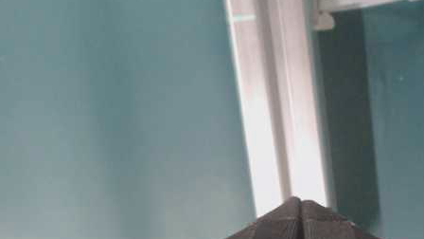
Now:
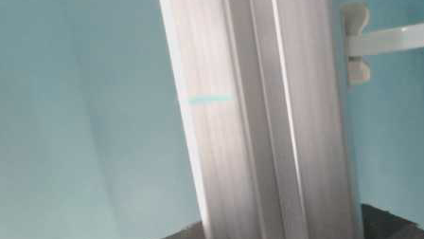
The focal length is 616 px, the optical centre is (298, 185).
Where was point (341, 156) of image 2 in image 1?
moved
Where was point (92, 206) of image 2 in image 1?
out of view
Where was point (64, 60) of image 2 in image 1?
out of view
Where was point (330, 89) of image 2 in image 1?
moved
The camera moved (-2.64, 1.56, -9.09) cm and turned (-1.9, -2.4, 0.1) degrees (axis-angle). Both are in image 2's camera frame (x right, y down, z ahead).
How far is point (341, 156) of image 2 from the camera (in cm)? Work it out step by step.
Same point in image 1: it moved, so can't triangulate
Depth by eye ≈ 11.7 cm
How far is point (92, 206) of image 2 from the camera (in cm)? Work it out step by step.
Same point in image 1: out of view, so can't triangulate
Depth by eye ≈ 36.6 cm
